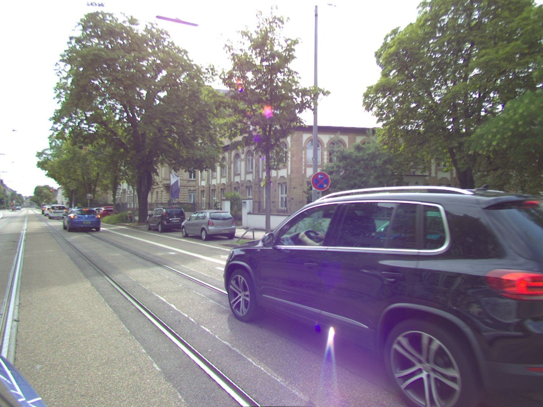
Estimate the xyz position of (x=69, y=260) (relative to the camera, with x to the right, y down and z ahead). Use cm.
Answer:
(-561, 156, 947)

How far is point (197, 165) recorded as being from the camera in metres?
23.9

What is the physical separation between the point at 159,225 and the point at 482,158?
19254mm

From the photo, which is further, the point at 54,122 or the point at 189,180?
the point at 189,180

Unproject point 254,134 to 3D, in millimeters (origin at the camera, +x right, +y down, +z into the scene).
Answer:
(-711, -2789, 14022)

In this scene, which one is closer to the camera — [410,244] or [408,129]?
[410,244]

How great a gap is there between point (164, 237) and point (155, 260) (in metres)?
9.72

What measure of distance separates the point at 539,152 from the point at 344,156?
10375 millimetres

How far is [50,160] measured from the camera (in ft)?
207

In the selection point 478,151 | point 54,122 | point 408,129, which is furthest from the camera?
point 54,122

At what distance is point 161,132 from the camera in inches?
1082

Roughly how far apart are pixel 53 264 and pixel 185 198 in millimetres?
44684

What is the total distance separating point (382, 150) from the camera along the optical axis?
76.1 feet

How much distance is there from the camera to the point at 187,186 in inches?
2081

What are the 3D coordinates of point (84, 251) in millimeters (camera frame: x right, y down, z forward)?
(-6525, 1625, 11906)

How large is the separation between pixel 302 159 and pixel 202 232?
539 inches

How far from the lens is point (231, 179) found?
36.8m

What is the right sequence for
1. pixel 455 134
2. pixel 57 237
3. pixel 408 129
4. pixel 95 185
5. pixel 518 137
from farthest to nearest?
pixel 95 185, pixel 408 129, pixel 455 134, pixel 57 237, pixel 518 137

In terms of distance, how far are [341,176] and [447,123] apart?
21.8 ft

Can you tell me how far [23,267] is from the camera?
8.51 meters

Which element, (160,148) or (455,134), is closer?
(455,134)

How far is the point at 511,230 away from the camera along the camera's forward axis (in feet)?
7.18

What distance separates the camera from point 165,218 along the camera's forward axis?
70.2 feet
